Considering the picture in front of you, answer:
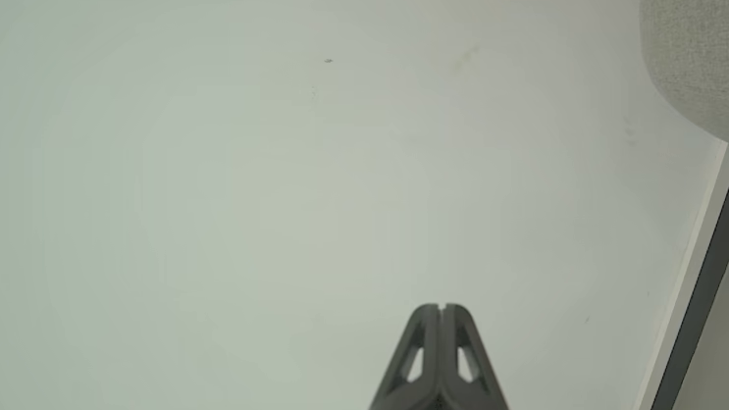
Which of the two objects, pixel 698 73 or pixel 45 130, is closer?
pixel 698 73

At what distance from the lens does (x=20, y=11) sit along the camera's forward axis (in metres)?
0.661

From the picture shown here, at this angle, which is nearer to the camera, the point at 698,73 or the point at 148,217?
the point at 698,73

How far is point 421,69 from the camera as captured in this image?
2.041ft

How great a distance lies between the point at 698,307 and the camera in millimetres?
652

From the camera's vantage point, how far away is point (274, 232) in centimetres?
69.9

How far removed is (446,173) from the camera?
2.131 feet

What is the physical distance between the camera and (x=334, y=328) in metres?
0.729

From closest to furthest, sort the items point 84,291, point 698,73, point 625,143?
1. point 698,73
2. point 625,143
3. point 84,291

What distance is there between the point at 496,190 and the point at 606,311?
0.877 feet

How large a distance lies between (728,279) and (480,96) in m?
0.480

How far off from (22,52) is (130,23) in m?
0.144

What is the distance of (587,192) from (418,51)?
0.293 metres

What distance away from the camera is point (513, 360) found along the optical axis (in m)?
0.711

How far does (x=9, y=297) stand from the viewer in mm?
764

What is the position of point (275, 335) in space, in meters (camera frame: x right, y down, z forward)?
(-0.139, 0.202, 0.743)

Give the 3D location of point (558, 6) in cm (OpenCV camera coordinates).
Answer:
(23.4, -24.0, 58.5)

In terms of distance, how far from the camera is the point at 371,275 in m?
0.700

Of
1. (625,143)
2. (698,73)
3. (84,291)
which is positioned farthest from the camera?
(84,291)

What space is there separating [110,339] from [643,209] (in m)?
0.822

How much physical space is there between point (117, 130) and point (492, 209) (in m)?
0.499

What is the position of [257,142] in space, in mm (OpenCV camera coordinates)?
(-136, -77, 670)

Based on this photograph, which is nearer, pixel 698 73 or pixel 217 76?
pixel 698 73
